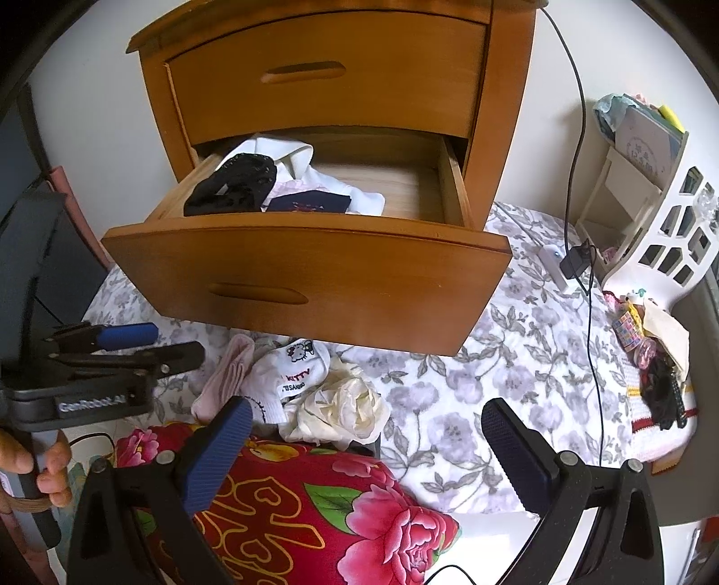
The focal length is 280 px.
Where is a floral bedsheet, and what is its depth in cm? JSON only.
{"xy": [517, 360], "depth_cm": 38.9}
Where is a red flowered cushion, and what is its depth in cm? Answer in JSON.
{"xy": [315, 509], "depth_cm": 16.6}
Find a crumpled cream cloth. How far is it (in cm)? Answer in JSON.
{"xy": [346, 405], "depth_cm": 27.6}
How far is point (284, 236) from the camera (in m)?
0.168
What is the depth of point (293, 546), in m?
0.135
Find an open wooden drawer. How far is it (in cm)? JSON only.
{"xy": [306, 275], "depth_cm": 19.7}
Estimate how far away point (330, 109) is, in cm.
24.6
